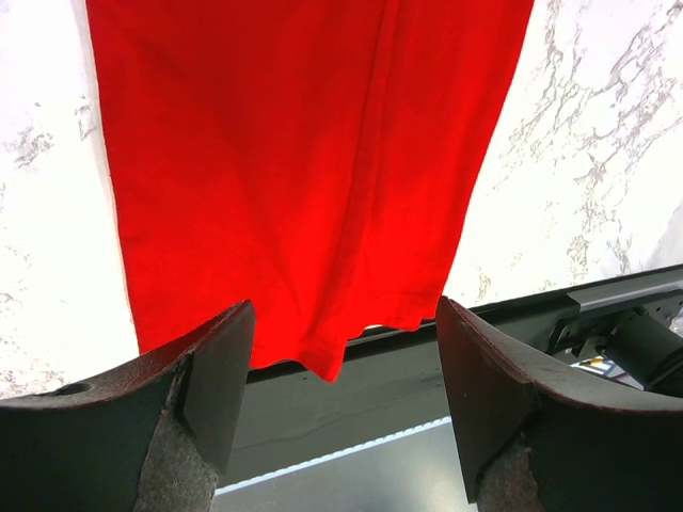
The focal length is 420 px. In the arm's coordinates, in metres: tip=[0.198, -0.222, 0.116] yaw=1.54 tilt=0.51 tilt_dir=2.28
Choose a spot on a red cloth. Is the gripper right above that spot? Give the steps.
Red cloth: at (310, 160)
Going straight down, the gripper lands at: (275, 205)
Offset right in the image ~ 0.020 m
Offset up in the image ~ 0.023 m
Image right, in the arm's axes = (cos(yaw), sin(yaw)) = (cos(1.54), sin(1.54)) = (0.031, 1.000)
Image up, in the arm's axes = (-sin(yaw), cos(yaw)) = (-1.000, 0.031)
Move = offset right * image right + offset up * image up = 0.020 * (0.031, 1.000) + 0.023 * (-1.000, 0.031) = (-0.022, 0.021) m
Goal = tip + move = (0.198, -0.222) + (-0.022, 0.021) = (0.176, -0.201) m
Distance to move = sqrt((-0.022)**2 + 0.021**2) = 0.030 m
Lined up (within 0.02 m)? 0.030 >= 0.02, so no
